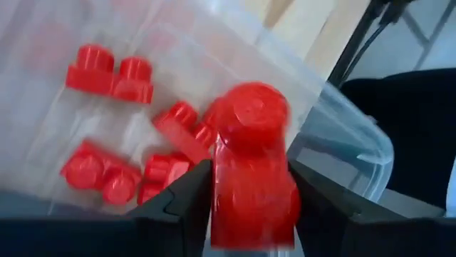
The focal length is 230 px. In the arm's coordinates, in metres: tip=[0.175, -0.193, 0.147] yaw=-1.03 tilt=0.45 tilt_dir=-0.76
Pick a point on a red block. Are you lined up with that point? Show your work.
Red block: at (253, 168)
Going straight down, the gripper lands at: (181, 121)
Error right in the picture ≈ -0.012 m, ignoring height (the point only appears right of the landing spot because of the viewpoint)
Error up in the picture ≈ 0.011 m, ignoring height (the point only appears below the landing spot because of the viewpoint)
Picture right, in the arm's axes = (cos(yaw), sin(yaw)) = (cos(-1.03), sin(-1.03)) = (0.515, -0.857)
Picture up, in the arm's axes = (-sin(yaw), cos(yaw)) = (0.857, 0.515)
Move = error right × picture right + error up × picture up = -0.012 × (0.515, -0.857) + 0.011 × (0.857, 0.515) = (0.003, 0.016) m
Goal = tip + move = (0.175, -0.193) + (0.003, 0.016) = (0.178, -0.177) m
Length of the move = √(0.003² + 0.016²) = 0.016 m
Lined up (within 0.02 m)? 0.016 < 0.02, so yes
